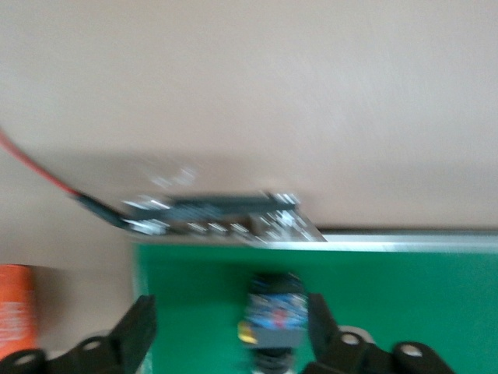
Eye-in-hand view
(1) From the tips of the fingers, how far is it to the button at (274, 315) (cm)? Reply in plain English.
Solution: It's 4.0 centimeters.
